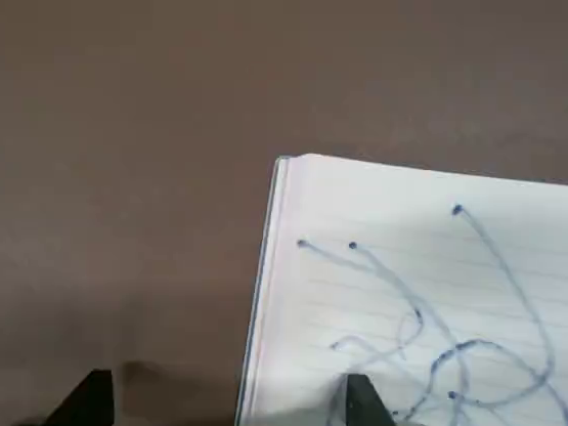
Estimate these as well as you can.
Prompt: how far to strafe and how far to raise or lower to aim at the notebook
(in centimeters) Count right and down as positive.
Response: (7.2, -4.0)

